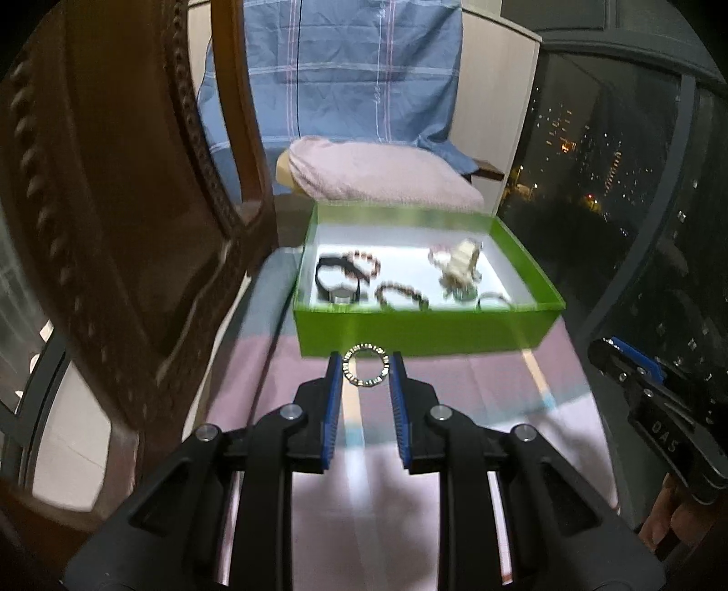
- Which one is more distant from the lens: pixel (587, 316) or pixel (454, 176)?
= pixel (587, 316)
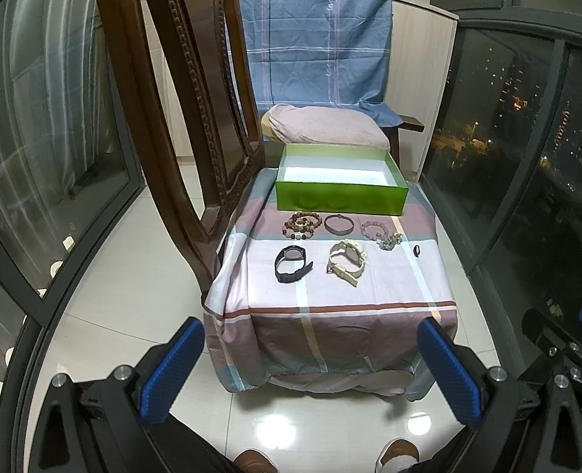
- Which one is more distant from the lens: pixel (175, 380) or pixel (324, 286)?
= pixel (324, 286)
